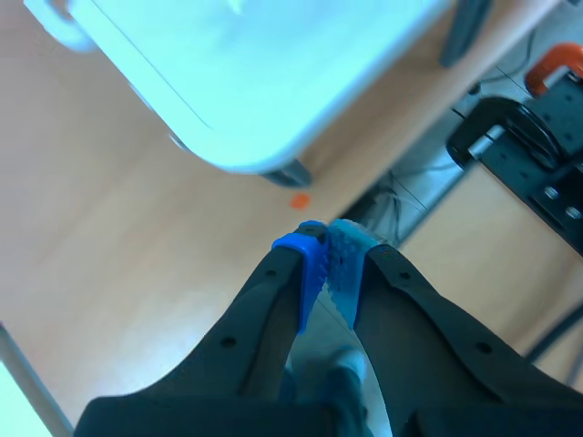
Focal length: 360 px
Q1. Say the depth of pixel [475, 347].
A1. 0.068 m

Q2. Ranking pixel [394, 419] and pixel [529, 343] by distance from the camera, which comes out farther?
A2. pixel [529, 343]

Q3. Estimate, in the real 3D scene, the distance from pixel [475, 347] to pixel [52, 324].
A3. 0.638 m

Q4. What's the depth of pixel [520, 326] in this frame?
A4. 0.394 m

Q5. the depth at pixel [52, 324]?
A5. 0.543 m

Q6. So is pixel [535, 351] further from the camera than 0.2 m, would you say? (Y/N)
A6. Y

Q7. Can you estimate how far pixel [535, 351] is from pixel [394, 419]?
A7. 0.371 m

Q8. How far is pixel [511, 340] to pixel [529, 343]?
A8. 0.018 m

